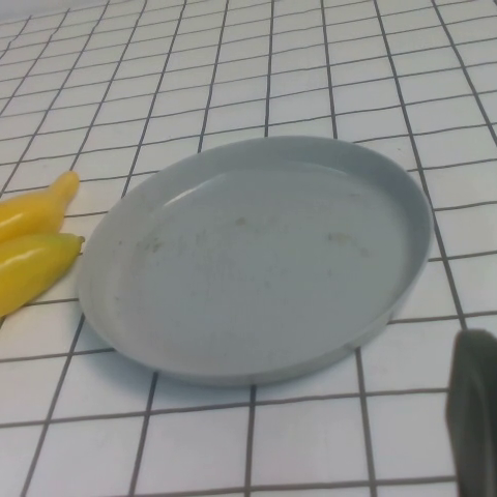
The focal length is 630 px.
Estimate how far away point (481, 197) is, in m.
0.363
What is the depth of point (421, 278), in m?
0.325
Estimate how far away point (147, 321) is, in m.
0.337
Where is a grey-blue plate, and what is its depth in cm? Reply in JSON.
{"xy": [254, 259], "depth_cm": 35.8}
